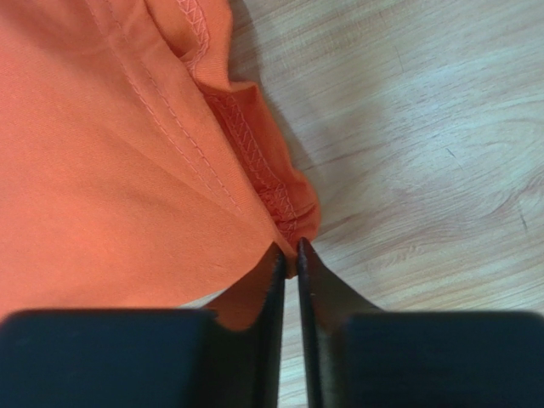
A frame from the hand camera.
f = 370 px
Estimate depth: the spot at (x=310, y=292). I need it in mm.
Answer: 90 mm.
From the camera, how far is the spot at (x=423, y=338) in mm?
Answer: 32 mm.
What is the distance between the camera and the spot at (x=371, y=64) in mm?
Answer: 123 mm.
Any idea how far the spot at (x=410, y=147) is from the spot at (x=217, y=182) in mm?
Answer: 75 mm.
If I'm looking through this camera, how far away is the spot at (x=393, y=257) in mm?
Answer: 151 mm.
